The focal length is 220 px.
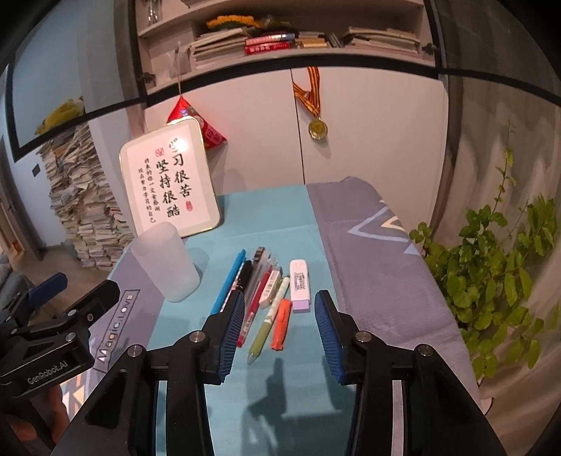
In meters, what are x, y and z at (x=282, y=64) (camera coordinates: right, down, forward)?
(0.010, -0.514, 0.479)

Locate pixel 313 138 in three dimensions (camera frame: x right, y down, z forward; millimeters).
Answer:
(107, -310, 608)

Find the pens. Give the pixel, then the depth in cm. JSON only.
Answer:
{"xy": [253, 283], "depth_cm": 29.2}

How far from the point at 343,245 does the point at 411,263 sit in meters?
0.113

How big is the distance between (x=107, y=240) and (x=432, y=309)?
145.2cm

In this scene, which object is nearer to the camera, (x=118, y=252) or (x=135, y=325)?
(x=135, y=325)

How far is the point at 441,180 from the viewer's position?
642mm

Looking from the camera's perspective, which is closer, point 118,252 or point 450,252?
point 450,252

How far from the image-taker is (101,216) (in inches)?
34.95

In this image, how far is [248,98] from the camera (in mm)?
536

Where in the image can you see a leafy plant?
(497, 276)

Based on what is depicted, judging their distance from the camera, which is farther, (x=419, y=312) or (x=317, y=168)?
(x=317, y=168)

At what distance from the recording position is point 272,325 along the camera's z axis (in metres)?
0.240

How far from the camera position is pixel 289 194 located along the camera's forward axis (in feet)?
1.604

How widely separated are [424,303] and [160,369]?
0.281m

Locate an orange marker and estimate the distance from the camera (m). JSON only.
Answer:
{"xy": [281, 324], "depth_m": 0.230}

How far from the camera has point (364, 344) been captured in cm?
6.6

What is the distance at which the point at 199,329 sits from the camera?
0.802 feet

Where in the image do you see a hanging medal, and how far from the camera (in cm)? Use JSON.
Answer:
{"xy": [317, 128], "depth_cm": 57.3}

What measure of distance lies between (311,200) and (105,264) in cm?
146.0

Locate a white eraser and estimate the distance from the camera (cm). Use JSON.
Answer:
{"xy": [300, 286], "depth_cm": 26.4}

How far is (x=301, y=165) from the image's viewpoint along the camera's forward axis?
2.191ft
